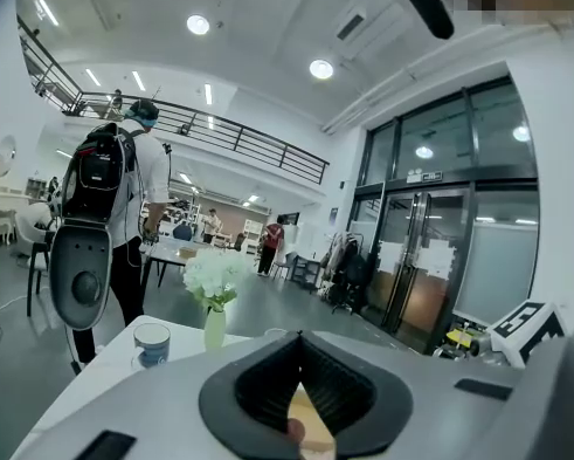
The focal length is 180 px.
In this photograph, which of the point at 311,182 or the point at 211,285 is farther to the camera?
the point at 311,182

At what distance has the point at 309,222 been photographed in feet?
15.560

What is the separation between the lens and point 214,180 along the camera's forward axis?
4.537 meters

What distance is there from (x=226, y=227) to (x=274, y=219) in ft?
4.808

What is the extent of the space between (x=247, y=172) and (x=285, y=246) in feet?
7.078

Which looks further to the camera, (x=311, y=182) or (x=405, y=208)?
(x=311, y=182)

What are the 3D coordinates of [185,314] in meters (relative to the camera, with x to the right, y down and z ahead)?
(-1.110, 0.882, 1.625)

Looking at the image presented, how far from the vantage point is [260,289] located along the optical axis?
3223 mm

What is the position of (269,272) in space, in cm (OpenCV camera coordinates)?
(-45.3, 106.3, 435.4)

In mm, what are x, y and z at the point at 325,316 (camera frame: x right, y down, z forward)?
(617, 1396, 2579)

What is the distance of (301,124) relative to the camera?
4.486 m

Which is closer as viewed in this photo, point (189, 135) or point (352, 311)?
point (352, 311)

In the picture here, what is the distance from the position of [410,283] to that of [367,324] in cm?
100.5

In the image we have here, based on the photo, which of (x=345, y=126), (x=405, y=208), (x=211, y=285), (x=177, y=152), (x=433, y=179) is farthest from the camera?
(x=345, y=126)

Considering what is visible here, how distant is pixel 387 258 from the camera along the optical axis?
2.743 metres

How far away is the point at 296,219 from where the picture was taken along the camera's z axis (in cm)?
543.9

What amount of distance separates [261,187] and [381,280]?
3574 mm

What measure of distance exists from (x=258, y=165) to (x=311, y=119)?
2139mm

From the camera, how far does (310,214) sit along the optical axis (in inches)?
196.83

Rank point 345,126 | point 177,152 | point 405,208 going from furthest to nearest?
point 345,126 → point 177,152 → point 405,208

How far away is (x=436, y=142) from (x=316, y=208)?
3206 millimetres

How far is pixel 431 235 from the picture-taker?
213.1cm

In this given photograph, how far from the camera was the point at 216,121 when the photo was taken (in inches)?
150.16
